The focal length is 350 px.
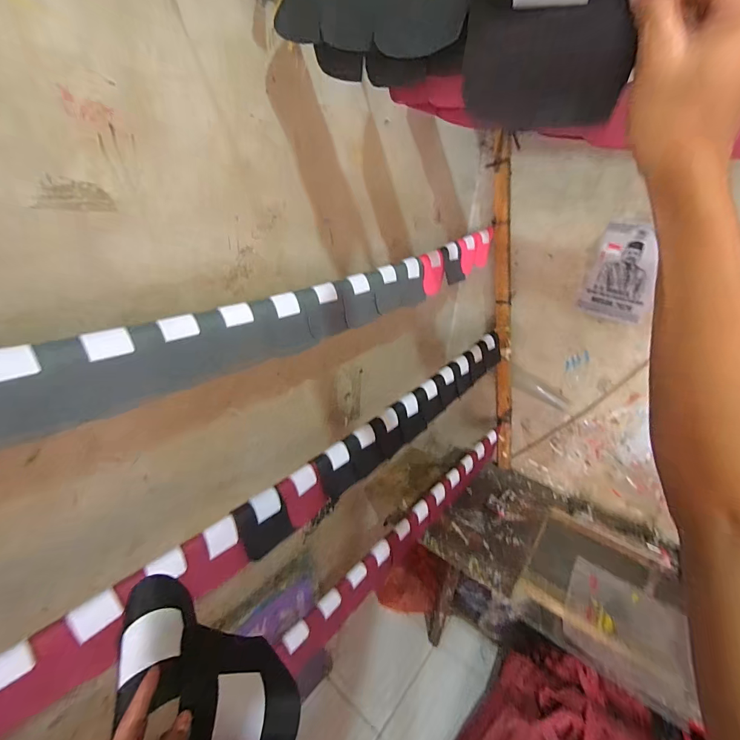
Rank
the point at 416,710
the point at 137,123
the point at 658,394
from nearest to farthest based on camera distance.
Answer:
1. the point at 658,394
2. the point at 137,123
3. the point at 416,710

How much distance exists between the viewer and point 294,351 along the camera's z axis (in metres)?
0.675

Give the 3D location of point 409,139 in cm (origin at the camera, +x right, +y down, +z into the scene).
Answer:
(11.2, -63.7, 97.0)

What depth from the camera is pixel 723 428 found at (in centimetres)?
23.3

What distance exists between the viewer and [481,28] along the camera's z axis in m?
0.269

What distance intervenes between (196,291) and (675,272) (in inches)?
26.90

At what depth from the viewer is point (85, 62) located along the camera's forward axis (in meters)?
0.458

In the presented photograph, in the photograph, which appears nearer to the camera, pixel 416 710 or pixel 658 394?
pixel 658 394

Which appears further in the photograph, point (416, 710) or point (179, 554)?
point (416, 710)

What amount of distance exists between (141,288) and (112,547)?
51.5 cm

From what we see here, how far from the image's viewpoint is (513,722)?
1.114 meters

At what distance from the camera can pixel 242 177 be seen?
0.663 m

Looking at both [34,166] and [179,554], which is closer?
[34,166]

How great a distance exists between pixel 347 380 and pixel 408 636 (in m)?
1.136

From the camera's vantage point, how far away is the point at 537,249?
50.71 inches

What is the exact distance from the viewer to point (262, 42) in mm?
611

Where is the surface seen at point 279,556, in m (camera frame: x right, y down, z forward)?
(-0.283, 0.590, 1.106)

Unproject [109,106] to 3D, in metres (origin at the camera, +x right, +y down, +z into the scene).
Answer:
(-0.362, -0.366, 0.488)

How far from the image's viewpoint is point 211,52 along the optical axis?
1.839 ft

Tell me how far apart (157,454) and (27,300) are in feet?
1.119

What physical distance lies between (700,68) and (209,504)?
1017 mm

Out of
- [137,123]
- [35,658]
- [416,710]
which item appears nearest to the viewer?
[35,658]

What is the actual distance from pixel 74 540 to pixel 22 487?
154mm
